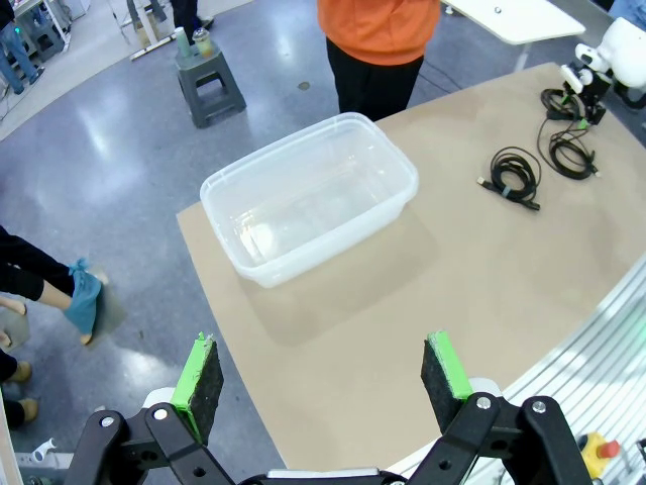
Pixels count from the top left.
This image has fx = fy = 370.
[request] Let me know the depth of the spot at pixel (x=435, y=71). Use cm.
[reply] 217.4 centimeters
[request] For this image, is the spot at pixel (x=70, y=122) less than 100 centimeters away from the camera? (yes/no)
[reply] no
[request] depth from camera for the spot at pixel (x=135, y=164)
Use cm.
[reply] 197.6 centimeters
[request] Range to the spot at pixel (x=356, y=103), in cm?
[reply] 104.3 centimeters
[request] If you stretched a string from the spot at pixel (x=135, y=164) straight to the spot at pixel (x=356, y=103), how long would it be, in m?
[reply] 1.544 meters
